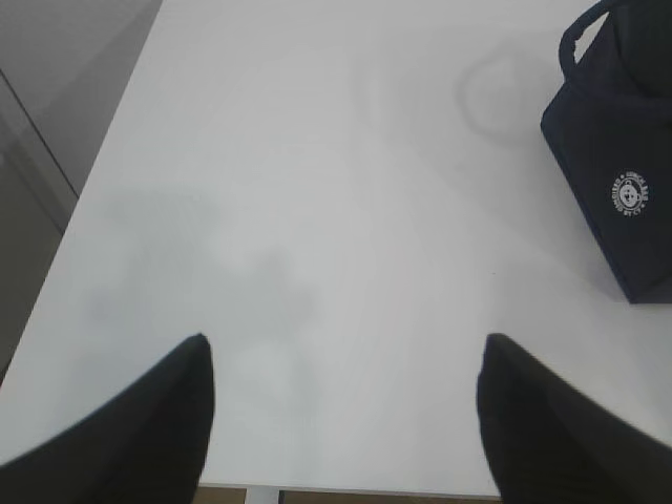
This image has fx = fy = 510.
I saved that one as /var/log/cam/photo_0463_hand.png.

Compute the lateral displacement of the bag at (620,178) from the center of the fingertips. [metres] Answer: 0.183m right
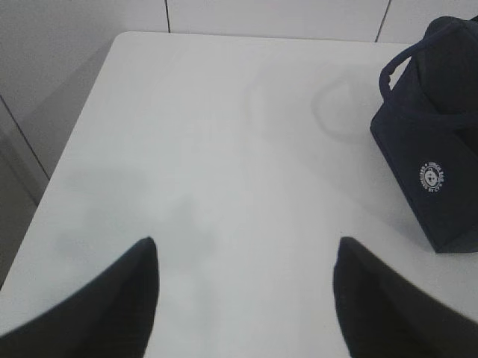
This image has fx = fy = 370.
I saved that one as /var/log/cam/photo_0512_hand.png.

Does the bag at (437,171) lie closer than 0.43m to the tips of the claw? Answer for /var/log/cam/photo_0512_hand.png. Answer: Yep
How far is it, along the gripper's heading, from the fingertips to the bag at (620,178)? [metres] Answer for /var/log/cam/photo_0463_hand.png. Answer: 0.236m
